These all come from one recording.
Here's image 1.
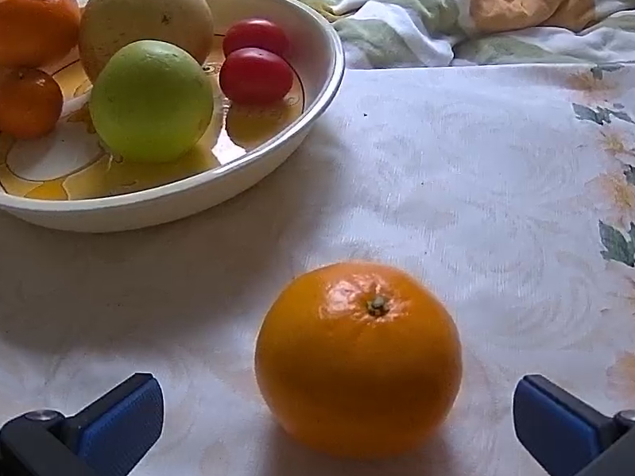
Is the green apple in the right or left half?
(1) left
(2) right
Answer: 1
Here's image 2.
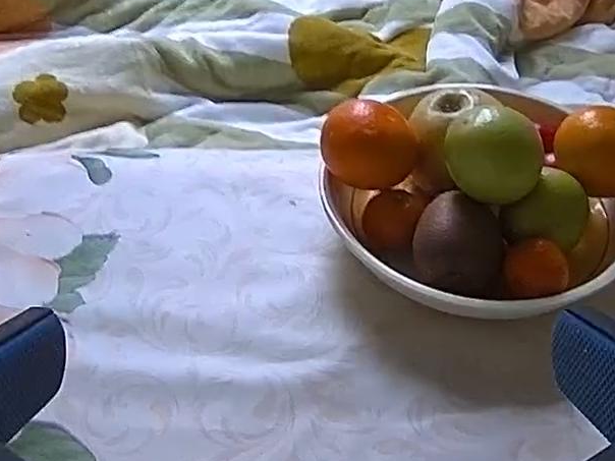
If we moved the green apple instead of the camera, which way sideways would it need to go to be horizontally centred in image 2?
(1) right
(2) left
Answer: 2
